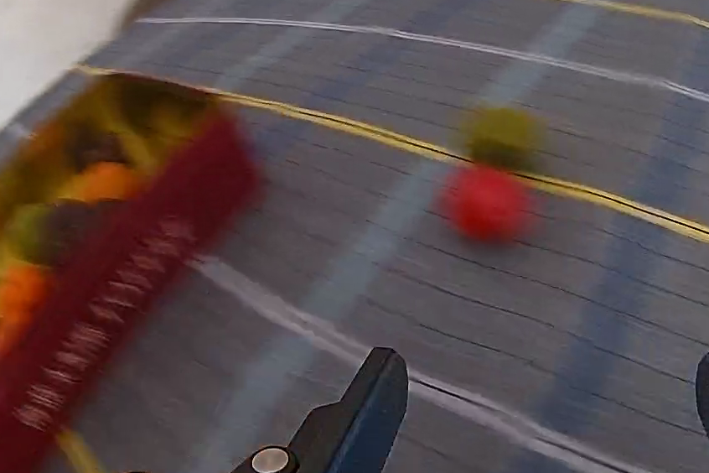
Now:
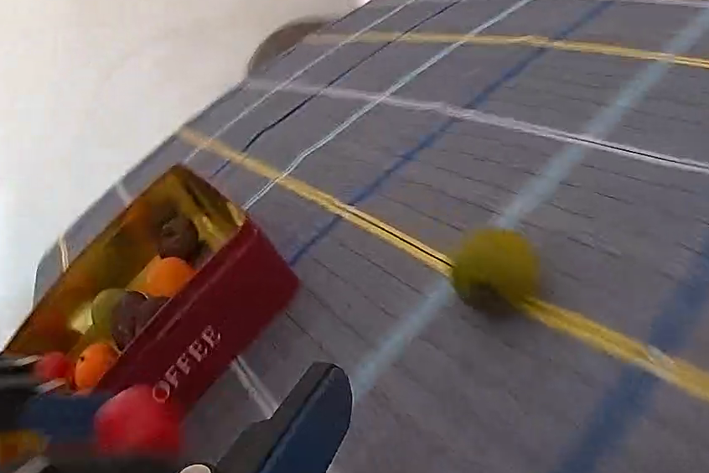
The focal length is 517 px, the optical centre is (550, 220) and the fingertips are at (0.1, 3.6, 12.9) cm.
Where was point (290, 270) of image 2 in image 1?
[257, 165]
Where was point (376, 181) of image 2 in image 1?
[332, 89]
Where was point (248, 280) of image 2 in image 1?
[213, 172]
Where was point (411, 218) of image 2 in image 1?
[379, 116]
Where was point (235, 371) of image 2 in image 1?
[199, 267]
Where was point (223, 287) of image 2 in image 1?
[185, 180]
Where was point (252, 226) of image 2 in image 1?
[219, 117]
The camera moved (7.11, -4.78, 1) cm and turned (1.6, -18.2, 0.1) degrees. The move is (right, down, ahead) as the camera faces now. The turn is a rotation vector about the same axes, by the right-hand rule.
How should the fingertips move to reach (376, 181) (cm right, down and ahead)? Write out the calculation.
Match in image 1: (332, 89)
Lens distortion: too large to triangulate
Estimated depth ≈ 31.3 cm
Right of the camera ≈ -11.0 cm
Down from the camera ≈ -2.5 cm
From the fingertips = (right, down, depth) - fingertips = (-11.0, -2.5, 31.3) - (0.1, 3.6, 12.9) = (-11.1, -6.1, 18.4) cm
Between the fingers? no
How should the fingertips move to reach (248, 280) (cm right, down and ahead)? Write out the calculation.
Match in image 1: (213, 172)
Lens distortion: large, but it has little effect on this depth
Corrected for the turn = (213, 172) rotated by (-1.6, 18.2, -0.1) degrees = (413, 192)
Shift in x = 413 - 248 = 165 px
Pixels from centre = 413 - 550 = -137 px
Depth = (focal length × move right - pixels from centre × move ahead) / shift = (517 × 7.11 - (-137) × 1) / 165 = (3675.87 - (-137)) / 165 = 3812.87 / 165 = 23.1 cm
Right of the camera ≈ -15.4 cm
Down from the camera ≈ 3.1 cm
From the fingertips = (right, down, depth) - fingertips = (-15.4, 3.1, 23.1) - (0.1, 3.6, 12.9) = (-15.5, -0.5, 10.2) cm
Between the fingers? no
